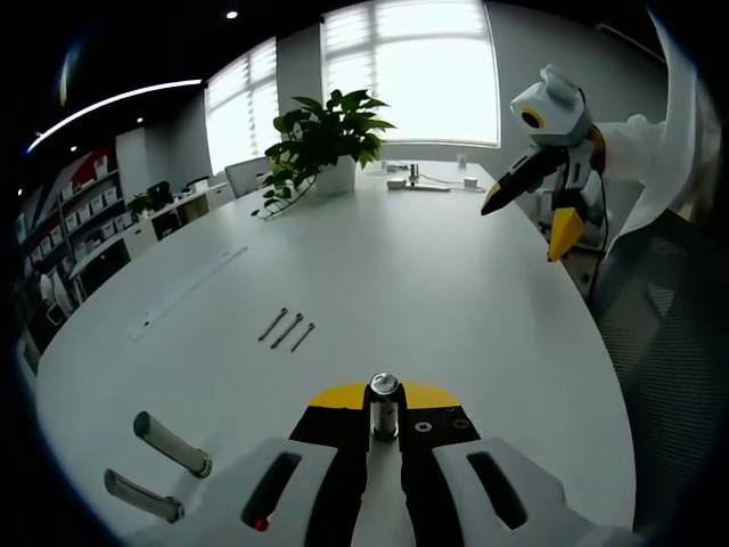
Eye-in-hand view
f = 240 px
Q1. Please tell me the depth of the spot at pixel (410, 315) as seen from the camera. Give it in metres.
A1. approximately 0.242 metres

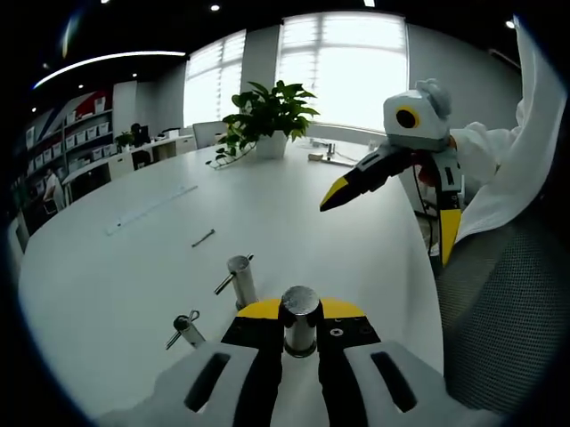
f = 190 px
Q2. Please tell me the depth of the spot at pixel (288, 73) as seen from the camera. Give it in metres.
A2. approximately 2.056 metres

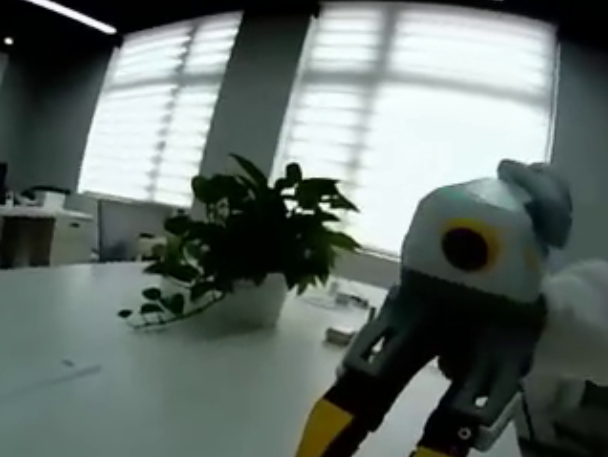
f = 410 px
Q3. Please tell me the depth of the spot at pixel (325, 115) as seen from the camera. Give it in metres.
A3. approximately 2.730 metres

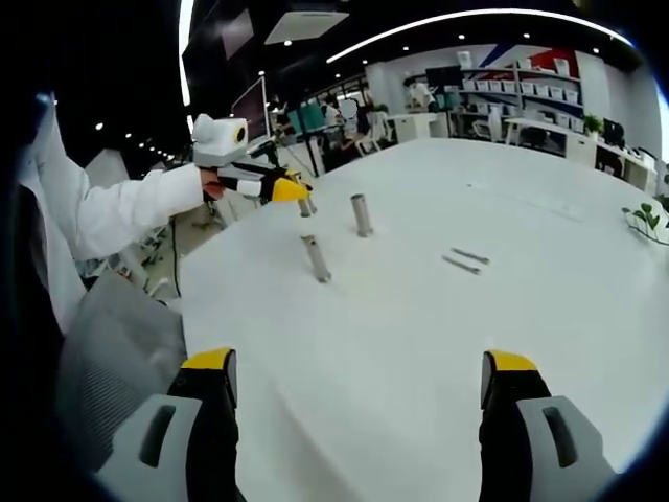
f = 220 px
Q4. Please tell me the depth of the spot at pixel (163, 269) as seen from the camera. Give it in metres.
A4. approximately 2.388 metres

